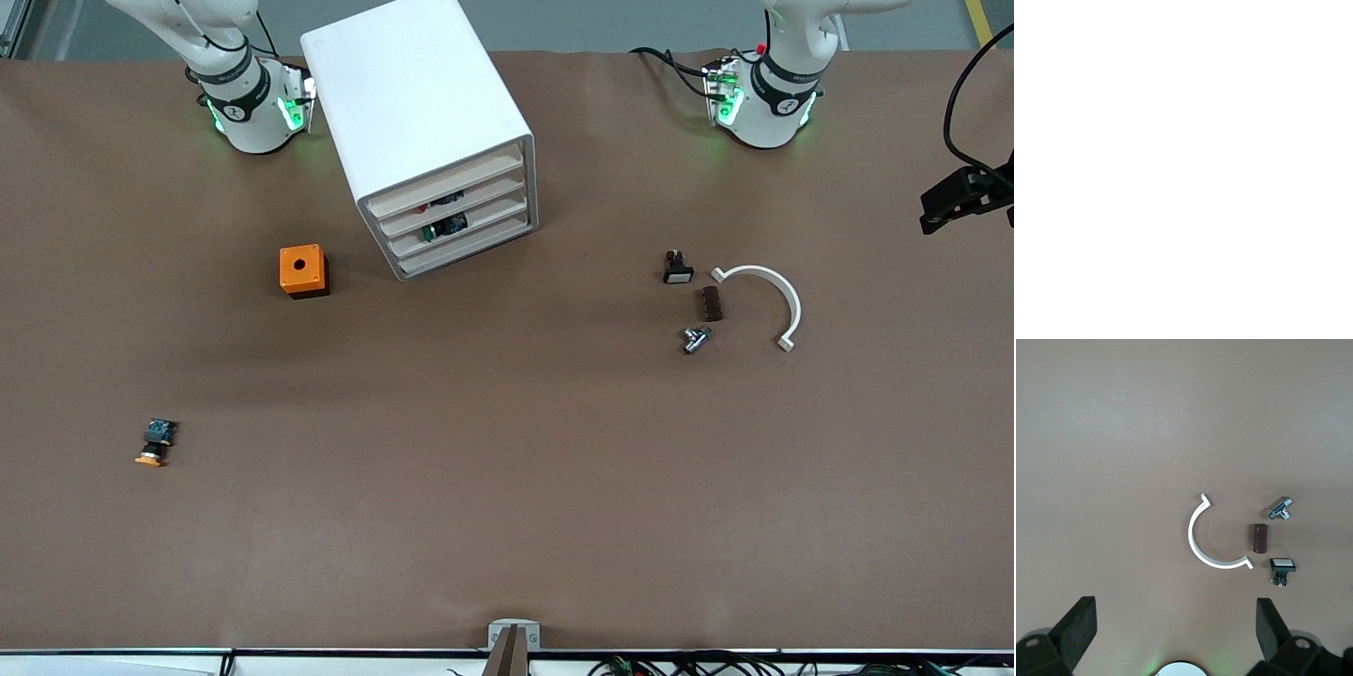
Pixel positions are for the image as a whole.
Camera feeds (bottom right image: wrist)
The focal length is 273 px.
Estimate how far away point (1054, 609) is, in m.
0.689
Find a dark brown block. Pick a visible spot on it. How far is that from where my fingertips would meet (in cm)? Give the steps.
Where the fingertips would meet: at (1176, 613), depth ≈ 16.4 cm
Dark brown block: at (1259, 538), depth ≈ 58.9 cm
Ahead = object depth - fingertip depth = 58.9 - 16.4 = 42.5 cm
Right of the fingertips ≈ 15.4 cm
Down from the fingertips ≈ -0.1 cm
Straight-line distance = √(ahead² + right² + down²) = √(42.5² + 15.4² + (-0.1)²) = 45.2 cm
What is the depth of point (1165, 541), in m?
0.628
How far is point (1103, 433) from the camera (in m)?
0.580
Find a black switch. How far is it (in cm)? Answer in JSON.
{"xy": [1282, 569], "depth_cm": 59.3}
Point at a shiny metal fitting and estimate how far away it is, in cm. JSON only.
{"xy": [1280, 509], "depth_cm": 57.6}
